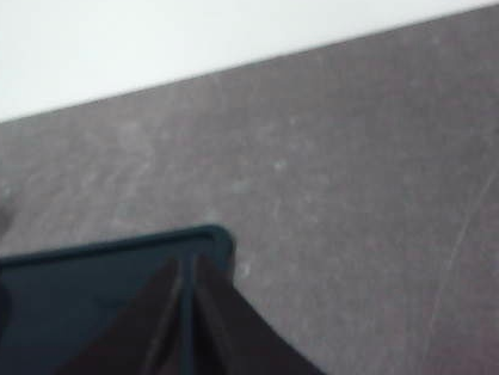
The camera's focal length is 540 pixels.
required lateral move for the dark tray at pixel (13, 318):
Left.
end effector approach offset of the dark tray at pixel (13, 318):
257 mm.
